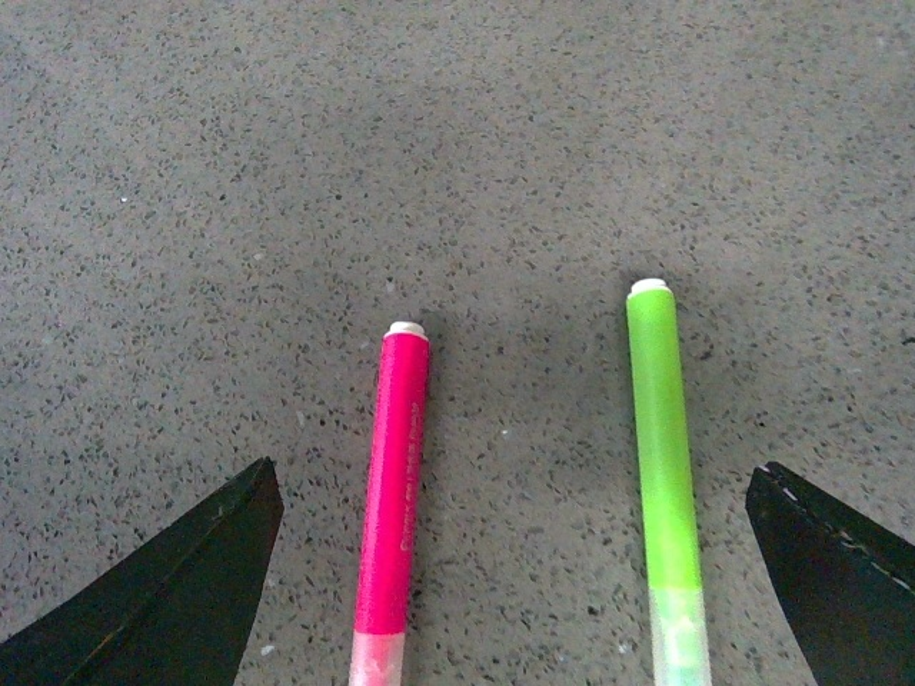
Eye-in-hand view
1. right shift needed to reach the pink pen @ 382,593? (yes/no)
No
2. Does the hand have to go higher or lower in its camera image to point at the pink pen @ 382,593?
Down, in the image.
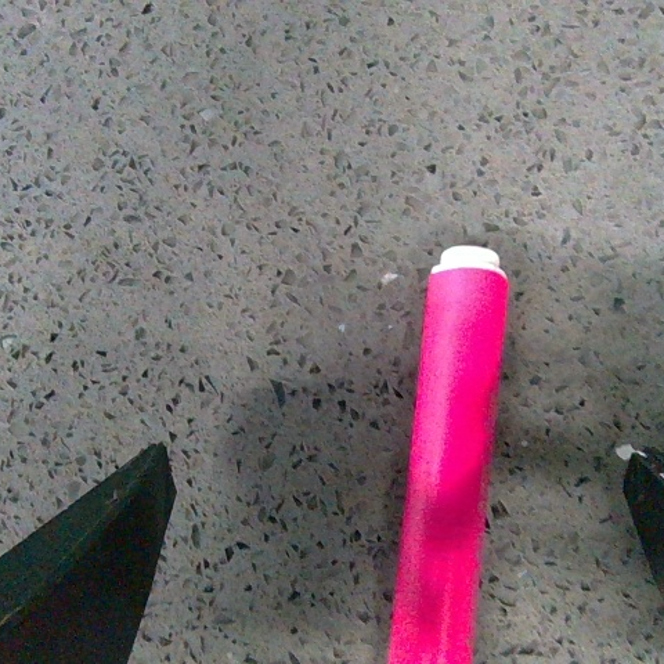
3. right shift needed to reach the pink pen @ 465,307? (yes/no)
Yes
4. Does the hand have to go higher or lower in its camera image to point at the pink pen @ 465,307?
Up, in the image.
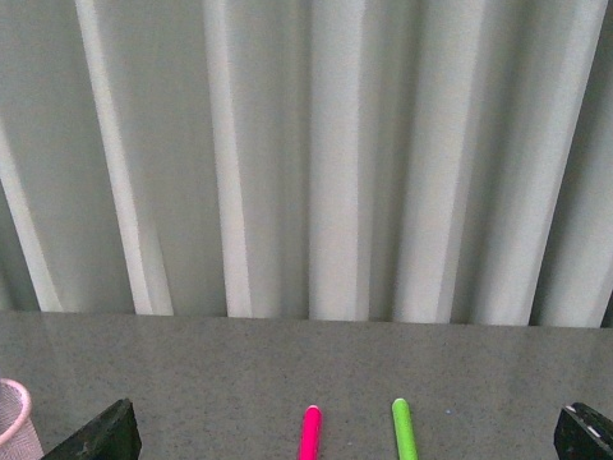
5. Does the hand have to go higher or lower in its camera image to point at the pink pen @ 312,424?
Down, in the image.
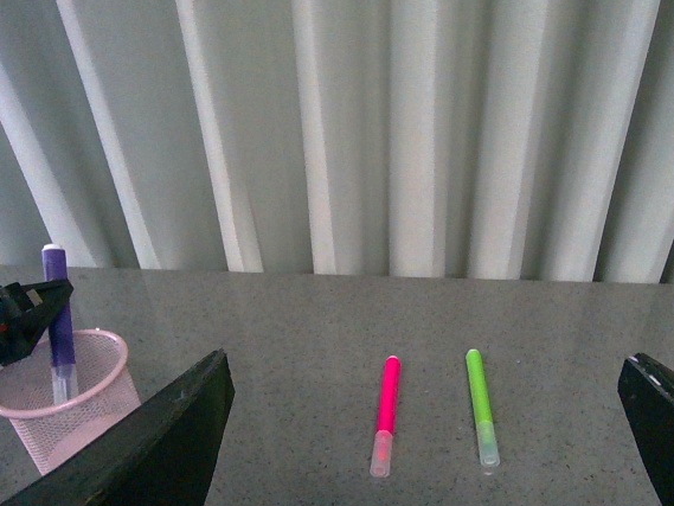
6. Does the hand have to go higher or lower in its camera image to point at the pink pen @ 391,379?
Down, in the image.
